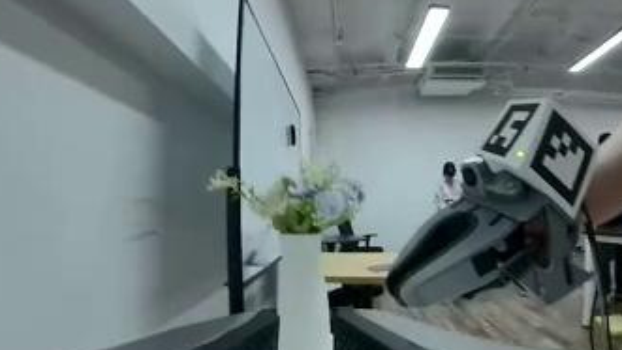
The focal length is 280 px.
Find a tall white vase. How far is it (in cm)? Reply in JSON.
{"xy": [305, 334], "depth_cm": 42.3}
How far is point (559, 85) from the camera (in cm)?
378.8
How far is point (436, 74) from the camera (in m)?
4.087
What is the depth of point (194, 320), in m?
1.003
